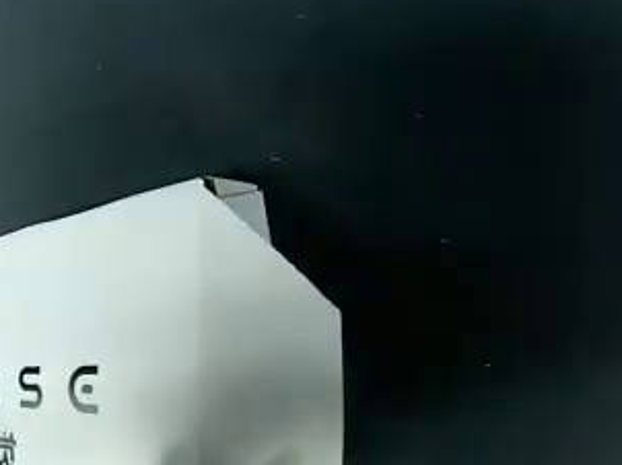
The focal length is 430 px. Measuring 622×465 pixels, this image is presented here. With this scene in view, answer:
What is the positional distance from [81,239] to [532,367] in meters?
0.168

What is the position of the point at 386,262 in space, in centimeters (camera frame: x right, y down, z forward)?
(2.7, 1.0, 15.2)

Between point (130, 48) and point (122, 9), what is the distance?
0.020 m

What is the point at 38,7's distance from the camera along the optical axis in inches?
6.54

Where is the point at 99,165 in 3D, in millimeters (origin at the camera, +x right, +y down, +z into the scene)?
(-89, -33, 172)

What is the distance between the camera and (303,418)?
0.125 metres

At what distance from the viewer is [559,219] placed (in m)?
0.135

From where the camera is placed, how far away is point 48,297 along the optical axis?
12.9 centimetres

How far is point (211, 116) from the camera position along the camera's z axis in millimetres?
158

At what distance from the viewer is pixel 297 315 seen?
132 millimetres

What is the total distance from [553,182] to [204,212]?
0.117 m

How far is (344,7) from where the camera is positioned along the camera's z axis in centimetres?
14.1

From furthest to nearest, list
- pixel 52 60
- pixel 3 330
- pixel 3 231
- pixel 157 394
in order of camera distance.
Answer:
pixel 3 231, pixel 52 60, pixel 3 330, pixel 157 394

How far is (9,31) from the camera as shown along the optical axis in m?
0.172

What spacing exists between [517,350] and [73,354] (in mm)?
156

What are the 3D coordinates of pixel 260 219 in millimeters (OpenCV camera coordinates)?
(-17, -5, 150)

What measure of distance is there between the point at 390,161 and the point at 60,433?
5.68 inches

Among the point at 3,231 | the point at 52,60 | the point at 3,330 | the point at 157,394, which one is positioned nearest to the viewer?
the point at 157,394

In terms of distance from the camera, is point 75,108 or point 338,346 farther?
point 75,108

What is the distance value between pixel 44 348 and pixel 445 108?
0.161m

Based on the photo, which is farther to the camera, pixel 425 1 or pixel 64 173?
pixel 64 173

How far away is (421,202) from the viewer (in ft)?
0.481

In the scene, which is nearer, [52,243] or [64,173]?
[52,243]
